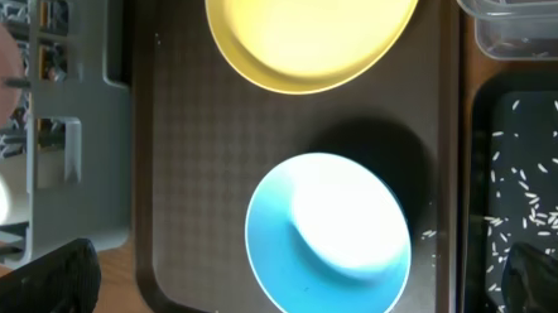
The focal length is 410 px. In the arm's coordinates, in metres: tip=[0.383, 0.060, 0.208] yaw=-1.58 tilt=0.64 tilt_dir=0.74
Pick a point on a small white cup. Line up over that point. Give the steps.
Small white cup: pixel (3, 191)
Spot straight below the gripper: (435, 182)
Error right in the picture ≈ -0.353 m
Error up in the picture ≈ -0.018 m
Picture right, in the arm's axes = (cos(yaw), sin(yaw)) = (cos(-1.58), sin(-1.58)) = (-0.009, -1.000)
Picture up, in the arm's axes = (-sin(yaw), cos(yaw)) = (1.000, -0.009)
Move = error right * picture right + error up * picture up = -0.353 * (-0.009, -1.000) + (-0.018) * (1.000, -0.009) = (-0.015, 0.353) m
Target = tip + move = (0.383, 0.060) + (-0.015, 0.353) = (0.368, 0.413) m
Length of the move = sqrt((-0.015)^2 + 0.353^2) = 0.353 m
Lined up before moving (within 0.02 m)? 0.353 >= 0.02, so no
